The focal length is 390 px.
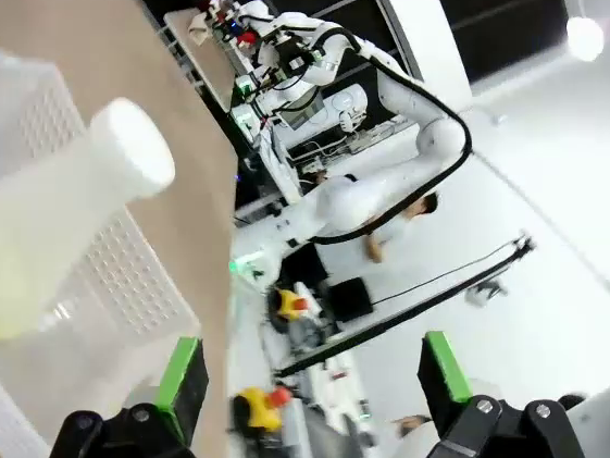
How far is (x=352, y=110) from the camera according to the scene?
3.67 metres

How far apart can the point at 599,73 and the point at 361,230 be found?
5.05m

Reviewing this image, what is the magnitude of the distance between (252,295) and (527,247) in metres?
0.73

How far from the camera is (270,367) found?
0.98m

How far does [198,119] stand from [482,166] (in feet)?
11.87

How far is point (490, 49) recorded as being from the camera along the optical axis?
4.48 meters

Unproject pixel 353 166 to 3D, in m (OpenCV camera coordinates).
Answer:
(0.619, -0.788, 4.934)

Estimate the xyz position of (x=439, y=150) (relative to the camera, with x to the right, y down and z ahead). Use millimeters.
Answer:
(346, -202, 959)

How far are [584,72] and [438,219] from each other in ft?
10.27

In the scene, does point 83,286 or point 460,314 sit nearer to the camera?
point 83,286

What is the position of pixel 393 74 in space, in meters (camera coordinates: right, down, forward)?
(0.228, -0.404, 0.956)

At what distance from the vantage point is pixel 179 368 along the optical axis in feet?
0.38

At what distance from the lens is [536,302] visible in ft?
8.34

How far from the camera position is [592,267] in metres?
2.45

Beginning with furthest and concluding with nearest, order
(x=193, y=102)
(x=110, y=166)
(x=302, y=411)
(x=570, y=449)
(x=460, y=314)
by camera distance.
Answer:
1. (x=460, y=314)
2. (x=193, y=102)
3. (x=302, y=411)
4. (x=110, y=166)
5. (x=570, y=449)

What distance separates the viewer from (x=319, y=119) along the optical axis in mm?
3783

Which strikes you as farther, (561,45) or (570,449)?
(561,45)

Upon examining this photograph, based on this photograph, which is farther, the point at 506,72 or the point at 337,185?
the point at 506,72

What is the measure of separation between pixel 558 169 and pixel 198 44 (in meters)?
3.35

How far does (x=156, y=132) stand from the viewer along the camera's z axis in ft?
0.68

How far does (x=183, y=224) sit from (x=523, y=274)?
2.92 m

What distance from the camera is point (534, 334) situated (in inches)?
94.27

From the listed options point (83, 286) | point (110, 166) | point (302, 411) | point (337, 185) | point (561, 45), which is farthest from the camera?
point (561, 45)
